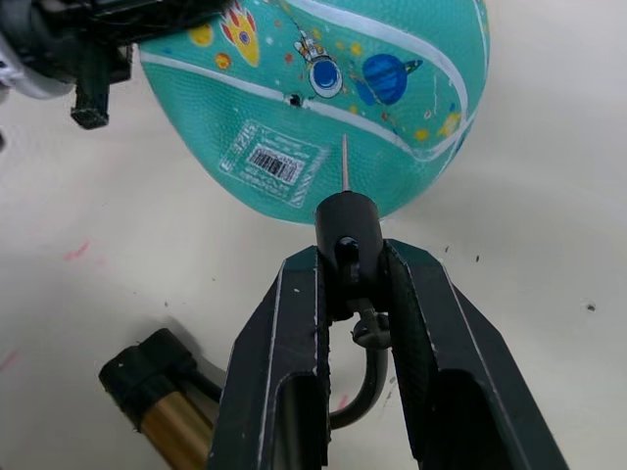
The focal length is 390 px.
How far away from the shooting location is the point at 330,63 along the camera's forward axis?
0.158 metres

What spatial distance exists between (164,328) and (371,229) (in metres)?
0.187

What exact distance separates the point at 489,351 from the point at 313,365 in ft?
0.096

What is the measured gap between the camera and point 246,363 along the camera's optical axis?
63mm

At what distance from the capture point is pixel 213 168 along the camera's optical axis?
203 millimetres

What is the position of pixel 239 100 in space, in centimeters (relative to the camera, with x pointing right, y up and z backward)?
(-3.7, 6.5, -18.8)

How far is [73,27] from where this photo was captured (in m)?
0.167

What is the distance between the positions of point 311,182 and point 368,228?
0.291 feet

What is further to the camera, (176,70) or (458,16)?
(176,70)

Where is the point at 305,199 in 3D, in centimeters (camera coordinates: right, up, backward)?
(-0.4, 1.6, -18.6)

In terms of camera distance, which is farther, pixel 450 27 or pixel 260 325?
pixel 450 27

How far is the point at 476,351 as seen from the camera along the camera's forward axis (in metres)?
0.063

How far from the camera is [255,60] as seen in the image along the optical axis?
18.0 centimetres

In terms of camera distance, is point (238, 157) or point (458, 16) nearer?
point (458, 16)

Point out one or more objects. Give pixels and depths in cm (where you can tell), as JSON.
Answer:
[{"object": "white barcode label", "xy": [275, 163], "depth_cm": 18.8}, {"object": "needle", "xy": [345, 163]}]

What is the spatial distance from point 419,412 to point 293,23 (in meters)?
0.156

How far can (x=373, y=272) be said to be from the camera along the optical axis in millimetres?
88

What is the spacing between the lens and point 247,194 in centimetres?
20.0
